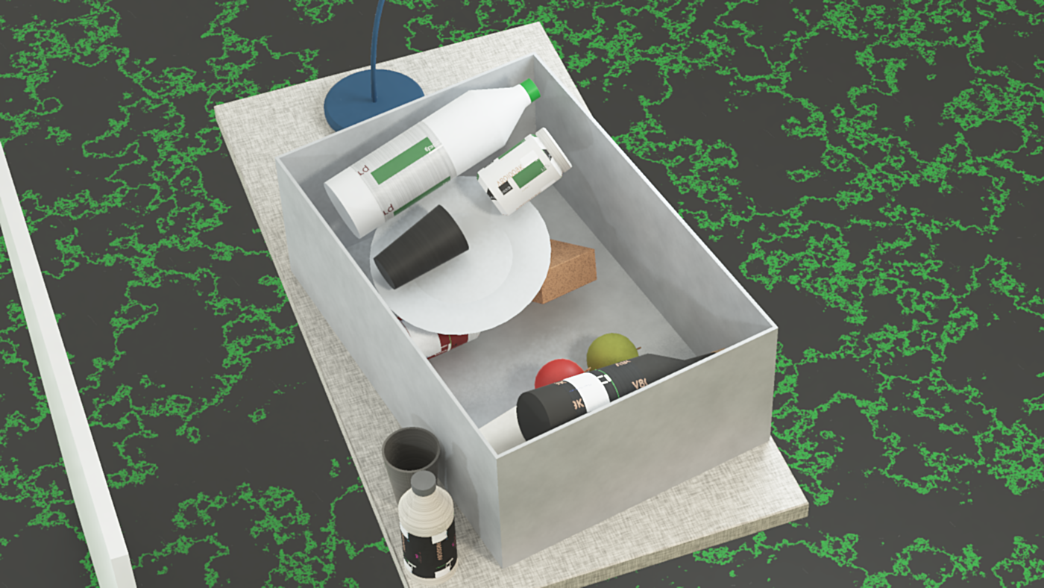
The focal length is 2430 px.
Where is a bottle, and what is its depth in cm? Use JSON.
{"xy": [428, 531], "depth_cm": 294.6}
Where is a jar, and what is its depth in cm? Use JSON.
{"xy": [523, 171], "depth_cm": 320.9}
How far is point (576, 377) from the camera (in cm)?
300.6
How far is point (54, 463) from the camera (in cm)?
421.4
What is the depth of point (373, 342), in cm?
316.1
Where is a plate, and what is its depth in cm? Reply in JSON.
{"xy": [475, 274], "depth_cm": 323.7}
